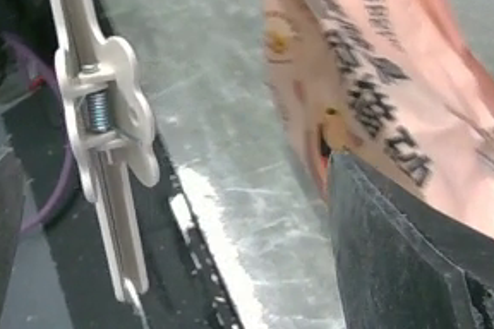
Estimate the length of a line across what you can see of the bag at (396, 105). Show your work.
Physical size ≈ 12.0 cm
Edges: (304, 163), (474, 57)
Size in the image = √((474 − 304)² + (163 − 57)²) = 200 px
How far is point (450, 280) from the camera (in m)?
0.079
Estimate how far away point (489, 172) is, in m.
0.319
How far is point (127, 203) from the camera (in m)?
0.217
